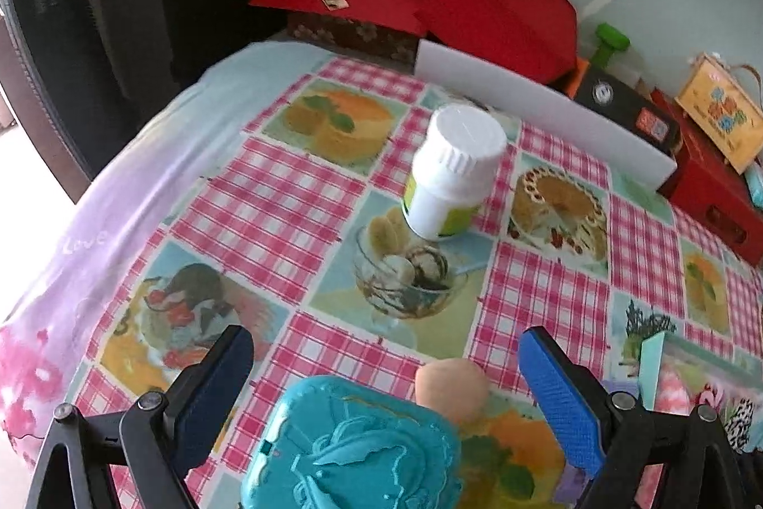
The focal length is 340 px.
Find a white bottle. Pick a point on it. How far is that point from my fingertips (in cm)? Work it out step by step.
Where the fingertips would meet: pixel (382, 324), depth ≈ 13.1 cm
White bottle: pixel (458, 159), depth ≈ 19.5 cm
Ahead = object depth - fingertip depth = 19.5 - 13.1 = 6.4 cm
Right of the fingertips ≈ 4.4 cm
Down from the fingertips ≈ -7.9 cm
Straight-line distance = √(ahead² + right² + down²) = √(6.4² + 4.4² + (-7.9)²) = 11.1 cm
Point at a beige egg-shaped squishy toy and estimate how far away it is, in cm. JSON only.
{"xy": [451, 386], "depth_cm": 19.8}
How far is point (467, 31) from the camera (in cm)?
37.4
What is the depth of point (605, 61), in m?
0.507
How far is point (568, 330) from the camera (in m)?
0.243
